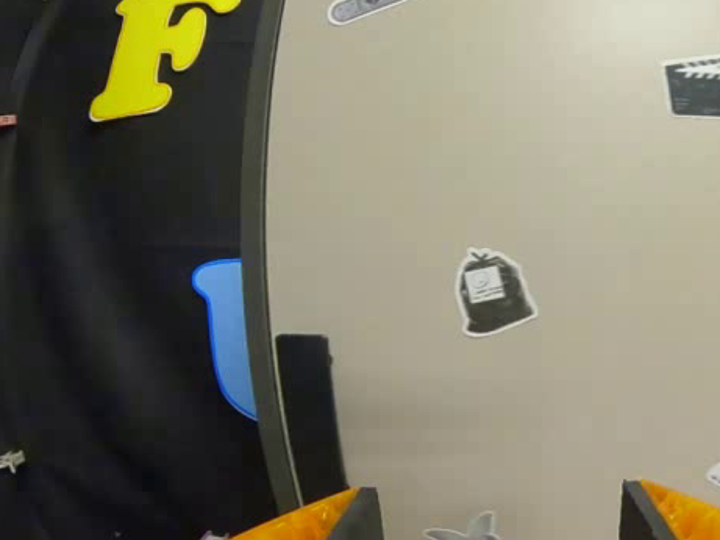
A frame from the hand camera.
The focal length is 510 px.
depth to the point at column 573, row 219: 23.7 cm.
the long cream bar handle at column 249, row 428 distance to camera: No long cream bar handle visible.
